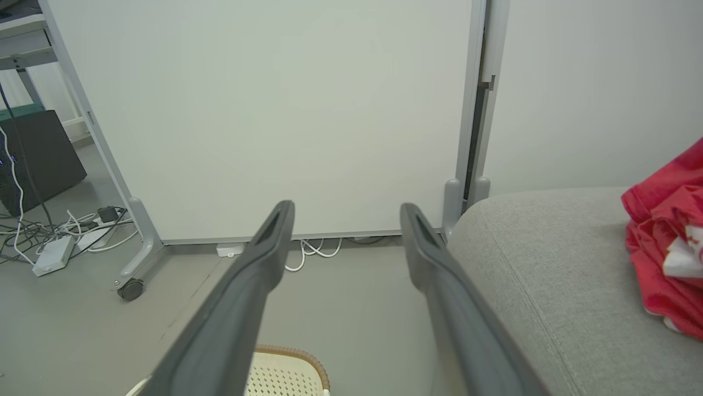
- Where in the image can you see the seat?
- column 549, row 264
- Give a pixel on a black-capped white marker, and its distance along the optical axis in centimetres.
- This image doesn't seem to have a black-capped white marker in it.
